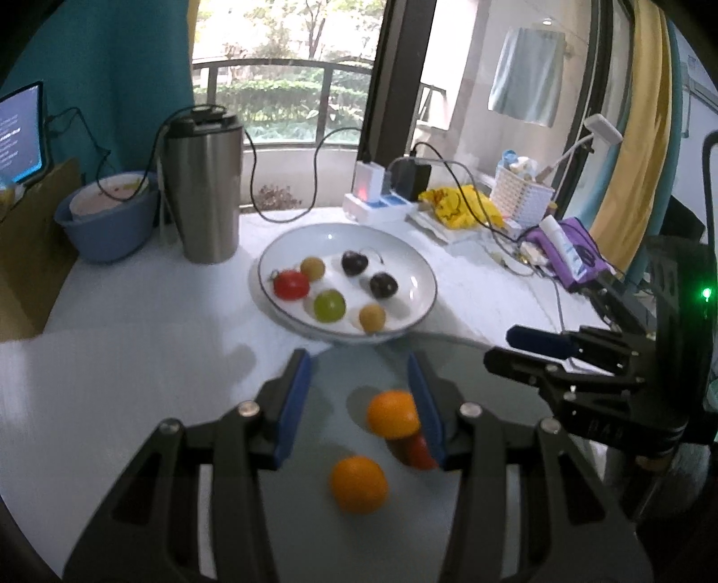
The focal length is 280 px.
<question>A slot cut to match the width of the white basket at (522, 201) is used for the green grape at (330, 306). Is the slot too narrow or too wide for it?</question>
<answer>too wide</answer>
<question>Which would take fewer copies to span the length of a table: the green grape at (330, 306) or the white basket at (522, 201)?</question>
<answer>the white basket</answer>
